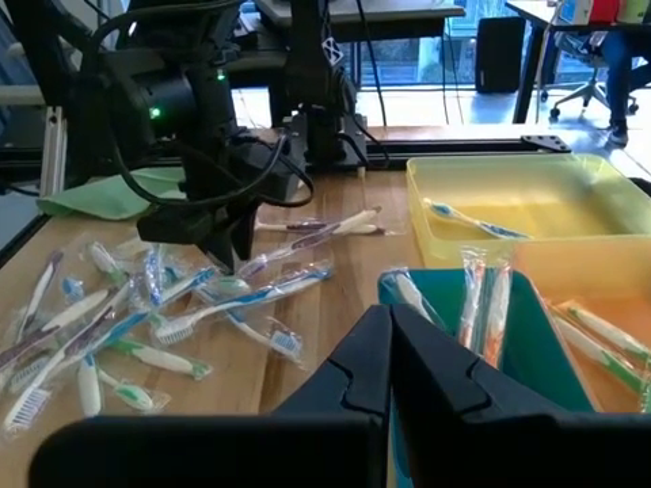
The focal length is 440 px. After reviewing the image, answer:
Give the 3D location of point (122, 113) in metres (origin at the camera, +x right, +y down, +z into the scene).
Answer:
(-0.140, -0.091, 0.313)

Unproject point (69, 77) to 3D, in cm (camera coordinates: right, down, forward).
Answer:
(-34.0, -22.2, 60.3)

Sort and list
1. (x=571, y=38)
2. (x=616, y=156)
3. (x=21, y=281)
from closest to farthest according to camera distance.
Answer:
(x=21, y=281)
(x=616, y=156)
(x=571, y=38)

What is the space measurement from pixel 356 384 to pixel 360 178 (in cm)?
59.7

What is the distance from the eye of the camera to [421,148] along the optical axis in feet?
2.34

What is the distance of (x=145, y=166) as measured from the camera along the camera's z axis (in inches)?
27.04

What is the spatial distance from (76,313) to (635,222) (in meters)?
0.58

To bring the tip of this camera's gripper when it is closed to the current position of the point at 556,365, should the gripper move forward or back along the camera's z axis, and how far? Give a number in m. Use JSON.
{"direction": "forward", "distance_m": 0.187}

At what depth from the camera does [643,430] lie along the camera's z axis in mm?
33

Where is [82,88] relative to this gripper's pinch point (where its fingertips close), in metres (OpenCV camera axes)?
(-0.185, -0.126, 0.204)

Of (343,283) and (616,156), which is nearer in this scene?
(343,283)

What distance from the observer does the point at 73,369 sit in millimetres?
365

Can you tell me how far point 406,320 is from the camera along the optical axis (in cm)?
9.2

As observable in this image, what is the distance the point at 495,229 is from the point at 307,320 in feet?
0.84

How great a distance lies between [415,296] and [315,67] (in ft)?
1.21

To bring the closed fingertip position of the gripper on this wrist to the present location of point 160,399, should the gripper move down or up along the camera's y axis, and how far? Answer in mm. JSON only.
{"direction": "down", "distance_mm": 105}

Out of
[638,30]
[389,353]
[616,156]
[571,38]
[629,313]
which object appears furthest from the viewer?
[571,38]

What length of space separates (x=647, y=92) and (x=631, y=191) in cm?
396.6

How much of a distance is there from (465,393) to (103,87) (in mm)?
327

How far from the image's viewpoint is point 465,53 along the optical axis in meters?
3.39

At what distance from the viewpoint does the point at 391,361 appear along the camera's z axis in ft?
0.26

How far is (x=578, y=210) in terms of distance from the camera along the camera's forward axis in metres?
0.55

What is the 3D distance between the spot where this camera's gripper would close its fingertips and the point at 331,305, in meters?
0.33

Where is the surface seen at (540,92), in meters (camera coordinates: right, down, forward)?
(1.684, -1.184, 3.318)

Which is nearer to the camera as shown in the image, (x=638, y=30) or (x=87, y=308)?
(x=87, y=308)

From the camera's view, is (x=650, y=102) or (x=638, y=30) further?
(x=650, y=102)

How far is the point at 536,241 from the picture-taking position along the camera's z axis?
0.39 meters
